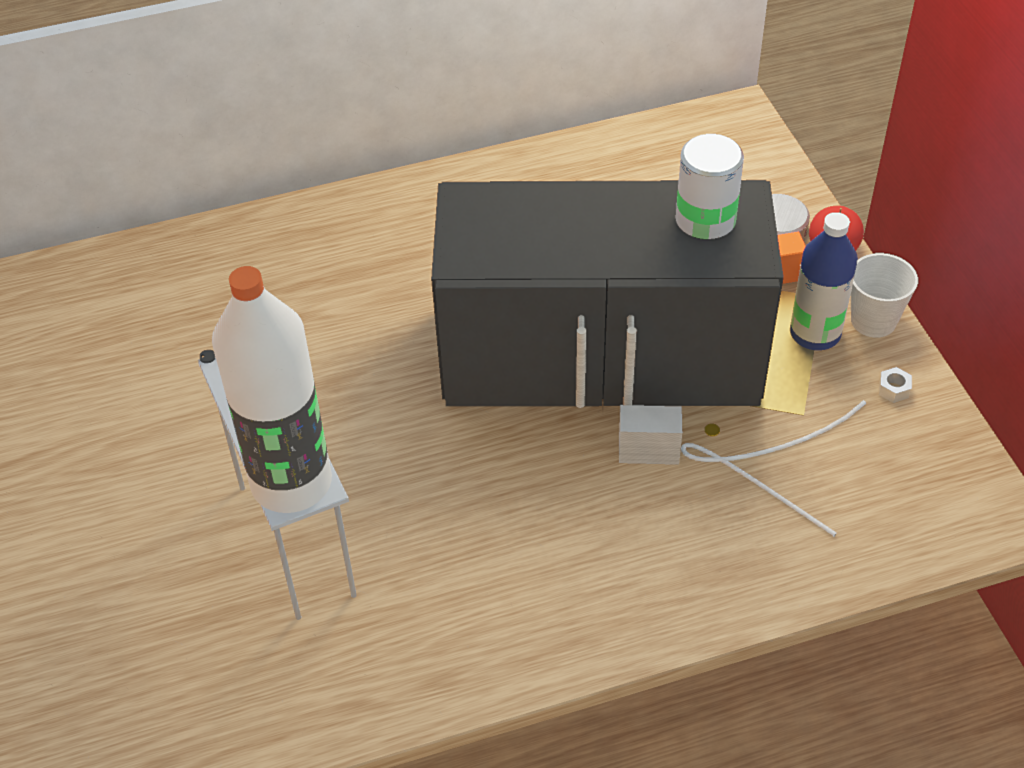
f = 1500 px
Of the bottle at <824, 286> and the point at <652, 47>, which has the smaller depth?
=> the bottle at <824, 286>
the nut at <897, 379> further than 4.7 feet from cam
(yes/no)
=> yes
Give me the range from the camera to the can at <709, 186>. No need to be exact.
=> 6 feet
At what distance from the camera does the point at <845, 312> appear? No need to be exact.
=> 6 feet
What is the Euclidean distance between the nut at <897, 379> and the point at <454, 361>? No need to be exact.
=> 2 feet
